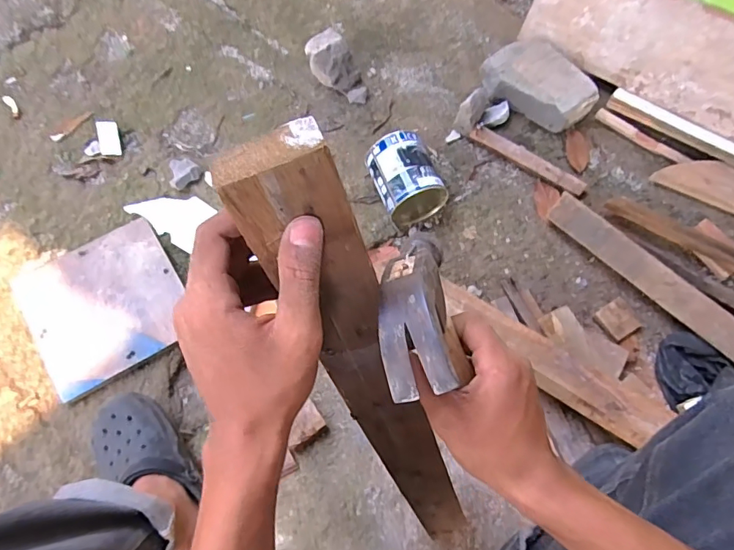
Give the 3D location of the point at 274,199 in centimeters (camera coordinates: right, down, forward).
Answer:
(-4.4, -3.6, 24.0)

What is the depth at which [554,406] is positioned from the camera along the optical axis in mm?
757

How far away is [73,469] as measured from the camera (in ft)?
2.464

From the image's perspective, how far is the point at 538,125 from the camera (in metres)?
0.993

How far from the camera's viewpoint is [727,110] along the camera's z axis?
91.9 cm

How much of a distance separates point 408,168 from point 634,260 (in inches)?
16.28

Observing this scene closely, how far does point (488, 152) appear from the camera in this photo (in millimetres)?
971

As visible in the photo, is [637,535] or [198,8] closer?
[637,535]

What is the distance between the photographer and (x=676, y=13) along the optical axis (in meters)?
0.907

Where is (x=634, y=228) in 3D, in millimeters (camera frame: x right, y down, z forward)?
(481, -82, 887)

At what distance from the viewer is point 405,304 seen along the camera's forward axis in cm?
27.9

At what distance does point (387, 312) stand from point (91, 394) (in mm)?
720

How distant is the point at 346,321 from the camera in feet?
1.029

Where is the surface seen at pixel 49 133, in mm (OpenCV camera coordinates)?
(-641, -284, 1015)

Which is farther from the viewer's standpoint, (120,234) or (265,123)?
(265,123)

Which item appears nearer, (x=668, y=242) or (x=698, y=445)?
(x=698, y=445)

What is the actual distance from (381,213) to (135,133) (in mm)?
527

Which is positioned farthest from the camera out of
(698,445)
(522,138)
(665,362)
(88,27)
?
(88,27)

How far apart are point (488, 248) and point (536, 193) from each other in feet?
0.492

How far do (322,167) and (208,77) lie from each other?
961mm

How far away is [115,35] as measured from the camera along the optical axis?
1.121 m

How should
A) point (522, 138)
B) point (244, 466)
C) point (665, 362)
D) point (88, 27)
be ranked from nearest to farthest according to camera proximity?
point (244, 466) → point (665, 362) → point (522, 138) → point (88, 27)

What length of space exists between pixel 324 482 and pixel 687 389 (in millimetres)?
581
